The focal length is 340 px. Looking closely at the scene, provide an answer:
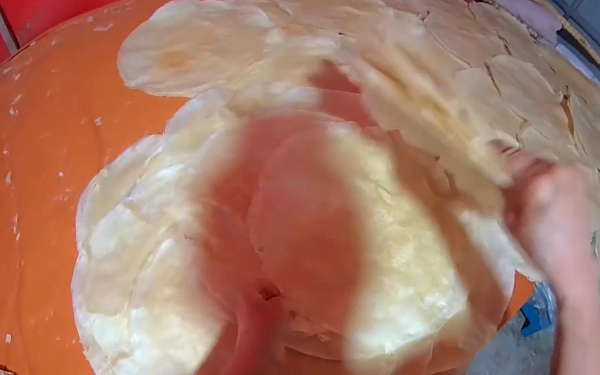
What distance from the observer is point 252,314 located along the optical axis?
31.2 centimetres

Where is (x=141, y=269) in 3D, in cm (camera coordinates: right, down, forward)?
(-22.2, 10.5, 42.4)

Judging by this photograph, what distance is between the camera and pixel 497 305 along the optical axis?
1.525 feet

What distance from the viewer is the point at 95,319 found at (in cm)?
37.5

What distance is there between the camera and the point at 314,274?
448 millimetres

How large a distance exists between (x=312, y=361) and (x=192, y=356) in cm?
15.4

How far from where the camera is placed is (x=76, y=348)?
0.359 metres

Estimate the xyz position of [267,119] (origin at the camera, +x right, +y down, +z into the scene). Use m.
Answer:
(-0.054, -0.116, 0.561)

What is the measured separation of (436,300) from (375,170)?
0.233 meters

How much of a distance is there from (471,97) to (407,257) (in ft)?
1.844

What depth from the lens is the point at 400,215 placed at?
20.50 inches

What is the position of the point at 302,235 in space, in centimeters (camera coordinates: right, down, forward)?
(0.4, 6.8, 47.5)

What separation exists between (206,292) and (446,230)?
1.271 ft

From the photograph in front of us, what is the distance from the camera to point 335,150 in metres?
0.558

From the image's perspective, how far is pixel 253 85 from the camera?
2.119 ft

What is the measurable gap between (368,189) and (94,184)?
44.3 cm

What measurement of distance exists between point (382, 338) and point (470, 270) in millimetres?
197

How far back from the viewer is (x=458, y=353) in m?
0.396
